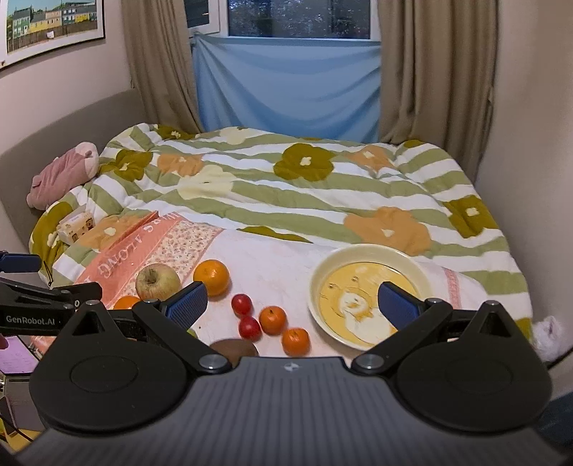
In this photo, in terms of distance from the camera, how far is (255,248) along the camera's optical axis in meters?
0.49

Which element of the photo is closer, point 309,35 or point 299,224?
point 299,224

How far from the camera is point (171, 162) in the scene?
112.3cm

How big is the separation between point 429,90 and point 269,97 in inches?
36.22

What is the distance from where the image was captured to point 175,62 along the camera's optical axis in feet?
4.22

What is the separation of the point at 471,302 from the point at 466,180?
31.53 inches

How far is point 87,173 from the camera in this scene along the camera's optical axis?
0.90 m

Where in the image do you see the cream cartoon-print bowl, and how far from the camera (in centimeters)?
(372, 251), 44.2 centimeters

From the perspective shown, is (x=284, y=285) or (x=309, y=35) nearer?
(x=284, y=285)

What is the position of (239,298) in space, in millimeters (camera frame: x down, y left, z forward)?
(112, 73, 370)

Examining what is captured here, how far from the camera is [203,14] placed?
124.2cm

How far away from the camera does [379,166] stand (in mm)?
1128

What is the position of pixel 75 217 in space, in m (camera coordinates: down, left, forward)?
(-0.010, 0.777, 0.736)

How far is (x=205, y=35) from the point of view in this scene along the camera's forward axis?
1.32 metres

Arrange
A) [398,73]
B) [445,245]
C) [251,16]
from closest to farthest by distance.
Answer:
[445,245] < [398,73] < [251,16]

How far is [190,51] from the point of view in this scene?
1.31m

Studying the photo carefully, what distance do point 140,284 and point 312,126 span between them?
1.42 metres

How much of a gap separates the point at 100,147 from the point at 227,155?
74.0 cm
